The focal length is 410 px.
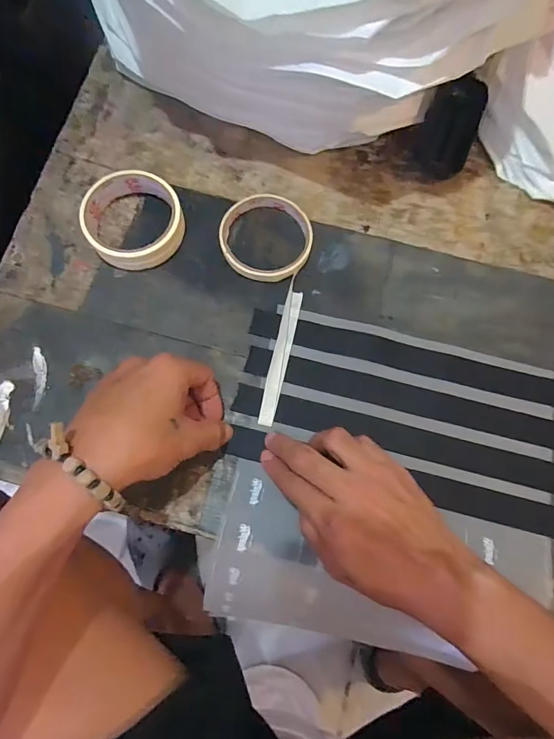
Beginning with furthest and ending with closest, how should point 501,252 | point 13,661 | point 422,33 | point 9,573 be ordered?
point 501,252, point 422,33, point 13,661, point 9,573

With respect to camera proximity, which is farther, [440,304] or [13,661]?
[440,304]

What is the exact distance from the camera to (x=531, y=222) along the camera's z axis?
411 mm

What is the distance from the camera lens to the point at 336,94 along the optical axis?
381mm

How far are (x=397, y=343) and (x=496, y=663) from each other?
0.242m

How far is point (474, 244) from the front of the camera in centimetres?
40.5

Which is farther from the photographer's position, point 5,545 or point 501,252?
point 501,252

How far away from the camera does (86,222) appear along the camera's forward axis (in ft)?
1.245

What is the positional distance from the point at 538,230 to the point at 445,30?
21.1 cm

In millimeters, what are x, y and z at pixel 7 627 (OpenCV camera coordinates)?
(-151, 144, 229)

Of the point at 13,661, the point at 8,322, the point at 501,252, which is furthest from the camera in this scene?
the point at 501,252

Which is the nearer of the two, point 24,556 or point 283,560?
point 24,556

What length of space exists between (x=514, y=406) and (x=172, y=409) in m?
0.286

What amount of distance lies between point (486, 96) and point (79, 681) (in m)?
0.634

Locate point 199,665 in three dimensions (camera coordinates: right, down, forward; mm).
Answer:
(-72, 276, 383)

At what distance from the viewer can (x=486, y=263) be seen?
0.401 m

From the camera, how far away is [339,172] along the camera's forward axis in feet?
1.378

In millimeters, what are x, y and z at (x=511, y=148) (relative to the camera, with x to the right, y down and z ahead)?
(235, -221, 412)

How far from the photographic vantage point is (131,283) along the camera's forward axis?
0.382 metres

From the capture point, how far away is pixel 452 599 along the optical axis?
25.2 centimetres

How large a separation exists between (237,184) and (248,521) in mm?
317

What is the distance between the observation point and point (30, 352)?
35.9 centimetres

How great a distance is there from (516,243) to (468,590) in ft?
1.064
